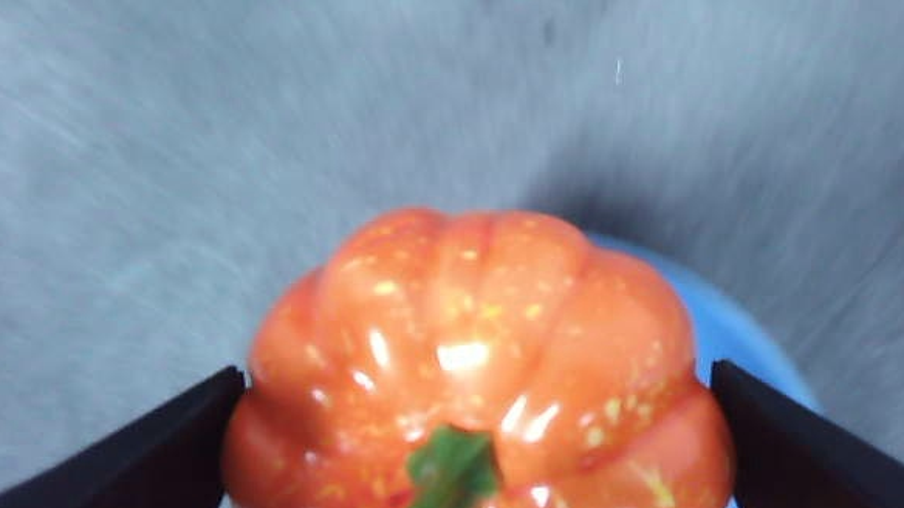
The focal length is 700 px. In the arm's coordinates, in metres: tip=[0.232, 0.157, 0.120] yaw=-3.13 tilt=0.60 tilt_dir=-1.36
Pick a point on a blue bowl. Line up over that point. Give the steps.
Blue bowl: pixel (728, 333)
Where the gripper would land: (482, 387)
Error right in the picture: about 0.054 m
Error up in the picture: about 0.012 m
Picture right, in the arm's axes = (cos(yaw), sin(yaw)) = (cos(-3.13), sin(-3.13)) = (-1.000, -0.012)
Picture up, in the arm's axes = (-sin(yaw), cos(yaw)) = (0.012, -1.000)
Move = error right * picture right + error up * picture up = 0.054 * (-1.000, -0.012) + 0.012 * (0.012, -1.000) = (-0.054, -0.013) m
Goal = tip + move = (0.232, 0.157) + (-0.054, -0.013) = (0.178, 0.144) m
Distance to move = sqrt((-0.054)^2 + (-0.013)^2) = 0.056 m
Lined up to begin with (within 0.02 m)? 0.056 >= 0.02, so no
